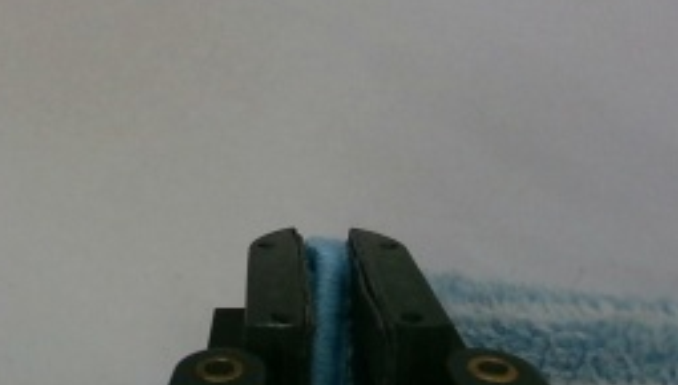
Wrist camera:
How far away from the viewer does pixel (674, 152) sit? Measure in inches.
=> 7.1 inches.
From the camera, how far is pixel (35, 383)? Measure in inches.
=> 5.4 inches.
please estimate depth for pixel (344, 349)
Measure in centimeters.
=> 10.1 centimeters.
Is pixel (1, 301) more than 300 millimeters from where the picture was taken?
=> No.
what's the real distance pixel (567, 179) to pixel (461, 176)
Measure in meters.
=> 0.030 meters.
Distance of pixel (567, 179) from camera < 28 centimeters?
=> Yes.
